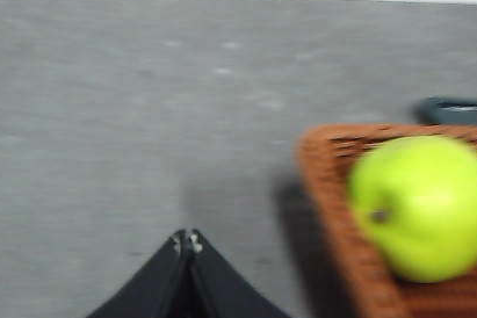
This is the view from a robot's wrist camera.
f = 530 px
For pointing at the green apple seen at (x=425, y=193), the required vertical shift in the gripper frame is down.
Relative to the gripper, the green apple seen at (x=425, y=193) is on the right.
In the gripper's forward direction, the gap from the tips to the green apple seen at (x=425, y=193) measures 103 millimeters.
